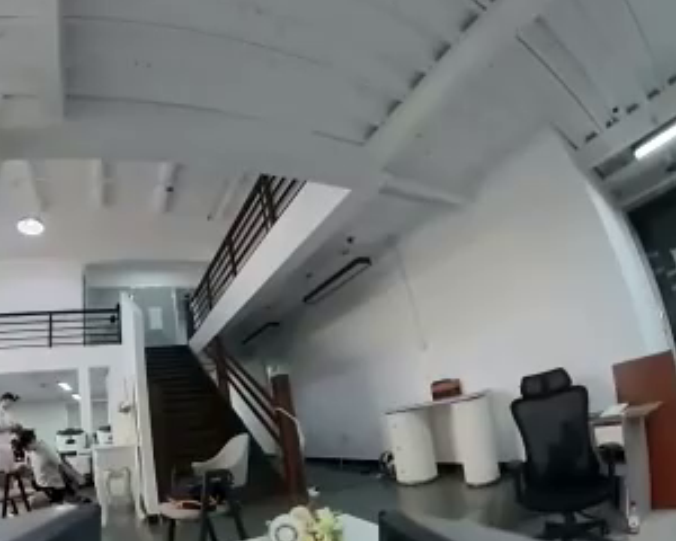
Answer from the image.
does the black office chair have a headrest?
Yes, it has a headrest on top.
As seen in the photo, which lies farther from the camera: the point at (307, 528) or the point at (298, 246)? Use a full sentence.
Between the point at (307, 528) and the point at (298, 246), the one lying at greater depth is the point at (298, 246).
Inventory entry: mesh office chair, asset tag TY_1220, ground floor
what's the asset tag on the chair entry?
TY_1220
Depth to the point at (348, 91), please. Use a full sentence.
From where the picture was taken, the point at (348, 91) is about 2.1m away.
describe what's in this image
A wide view of a white two-level office with a dark staircase, a railed upper floor, chairs, a white double-pedestal table and a couple of people at the far left.
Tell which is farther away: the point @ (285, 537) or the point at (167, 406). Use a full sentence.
Of the point @ (285, 537) and the point at (167, 406), the one with the larger depth is the point at (167, 406).
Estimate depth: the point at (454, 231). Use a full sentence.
The range from the camera to the point at (454, 231) is 3.5m.
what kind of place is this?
Indoor office or studio space
